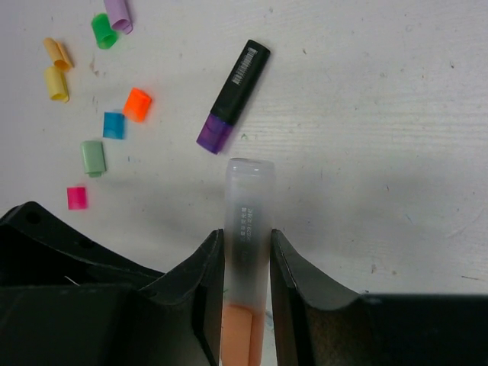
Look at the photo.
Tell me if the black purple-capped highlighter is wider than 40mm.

no

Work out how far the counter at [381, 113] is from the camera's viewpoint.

~225mm

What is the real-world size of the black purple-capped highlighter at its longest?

~103mm

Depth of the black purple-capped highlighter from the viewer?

~264mm

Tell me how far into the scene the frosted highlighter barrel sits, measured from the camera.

~133mm

